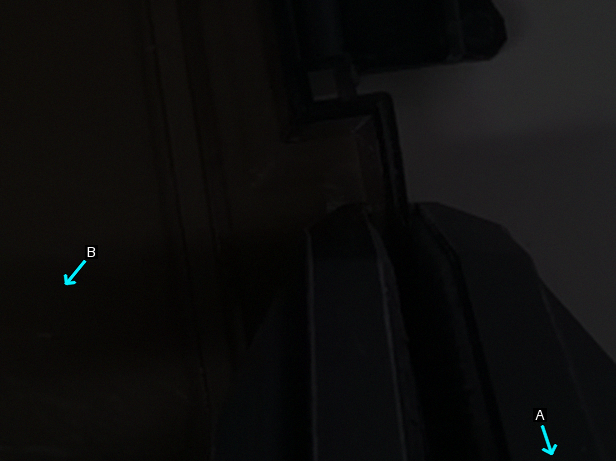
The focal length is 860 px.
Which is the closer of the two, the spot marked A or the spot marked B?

spot marked A

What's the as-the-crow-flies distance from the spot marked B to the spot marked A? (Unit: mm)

57

